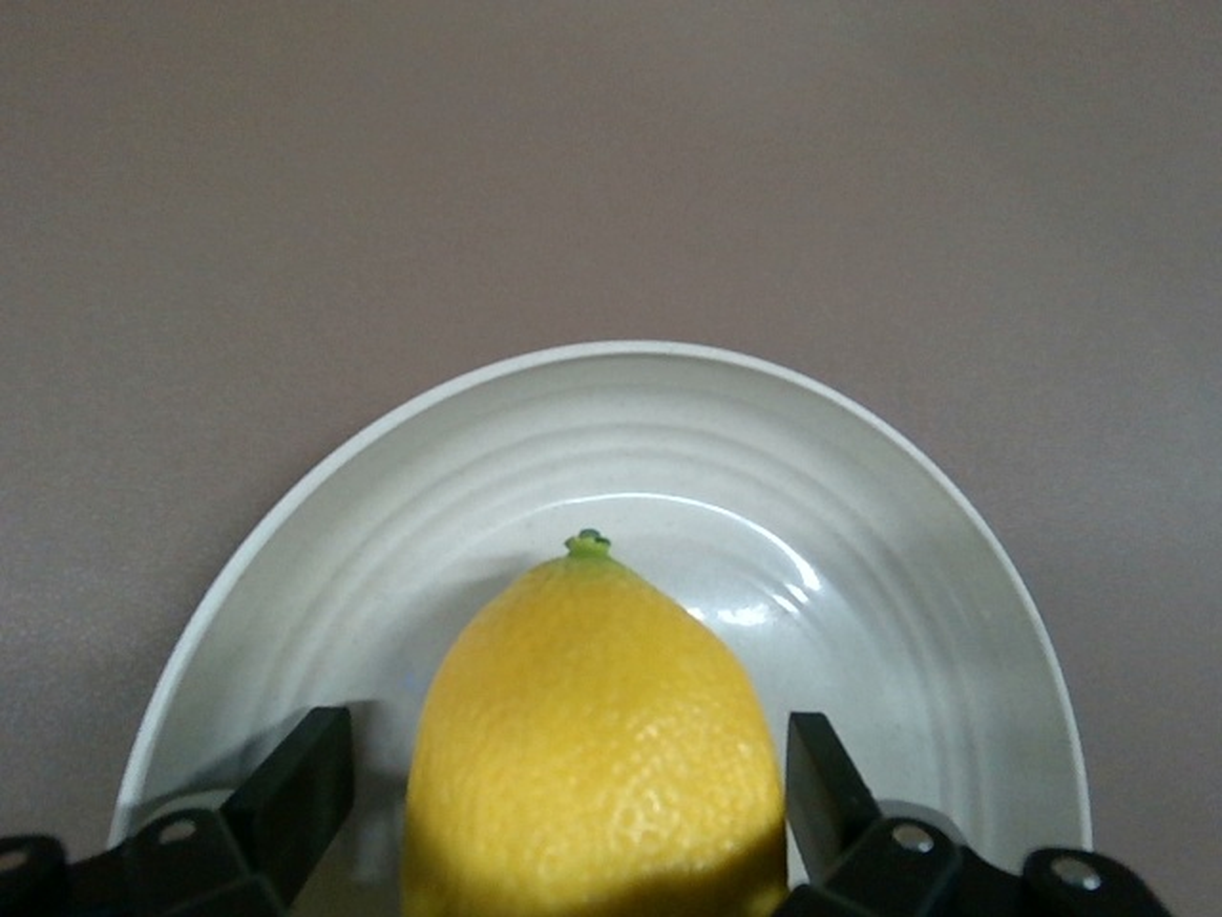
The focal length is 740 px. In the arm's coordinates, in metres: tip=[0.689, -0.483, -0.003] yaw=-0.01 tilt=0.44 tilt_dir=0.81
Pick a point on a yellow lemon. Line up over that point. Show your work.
Yellow lemon: at (596, 746)
Going straight down, the gripper lands at: (570, 746)
Error right in the image ~ -0.013 m (measured in the arm's xy plane; from this camera angle, the point appears right of the landing spot)
Error up in the image ~ 0.009 m
Image right, in the arm's axes = (cos(yaw), sin(yaw)) = (cos(-0.01), sin(-0.01)) = (1.000, -0.010)
Image up, in the arm's axes = (-sin(yaw), cos(yaw)) = (0.010, 1.000)
Move = error right * image right + error up * image up = -0.013 * (1.000, -0.010) + 0.009 * (0.010, 1.000) = (-0.013, 0.009) m
New position = tip + move = (0.689, -0.483) + (-0.013, 0.009) = (0.676, -0.474) m
Length of the move = sqrt((-0.013)**2 + 0.009**2) = 0.016 m
Lined up before moving (within 0.02 m)? 0.016 < 0.02, so yes
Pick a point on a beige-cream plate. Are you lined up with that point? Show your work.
Beige-cream plate: at (631, 383)
Going straight down, the gripper lands at: (570, 746)
Error right in the image ~ 0.007 m
Error up in the image ~ 0.077 m
Image right, in the arm's axes = (cos(yaw), sin(yaw)) = (cos(-0.01), sin(-0.01)) = (1.000, -0.010)
Image up, in the arm's axes = (-sin(yaw), cos(yaw)) = (0.010, 1.000)
Move = error right * image right + error up * image up = 0.007 * (1.000, -0.010) + 0.077 * (0.010, 1.000) = (0.008, 0.077) m
New position = tip + move = (0.689, -0.483) + (0.008, 0.077) = (0.697, -0.406) m
Length of the move = sqrt(0.008**2 + 0.077**2) = 0.077 m
Lined up (within 0.02 m)? 0.077 >= 0.02, so no
